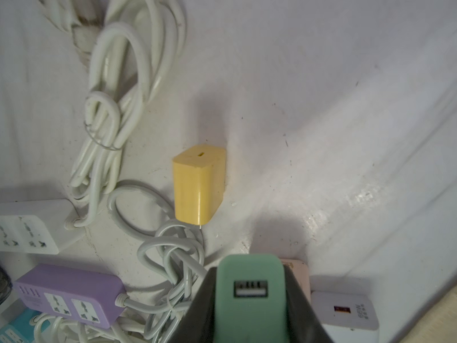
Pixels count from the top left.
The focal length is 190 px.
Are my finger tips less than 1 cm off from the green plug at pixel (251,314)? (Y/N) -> N.
